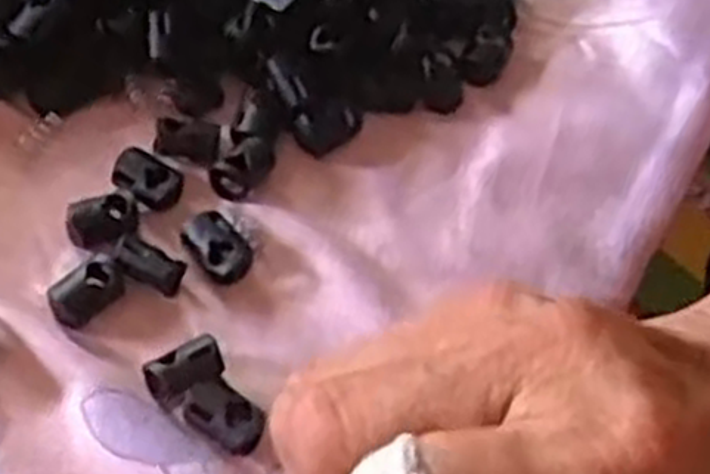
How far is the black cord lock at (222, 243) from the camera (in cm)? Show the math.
Edge pixels: (192, 216), (243, 278)
True size ≈ 2.2 cm
Apparent size = √((243 - 192)² + (278 - 216)²) = 80 px
Focal length ≈ 1150 px
Depth = focal length · true size / apparent size = 1150 · 2.2 / 80 = 31.6 cm
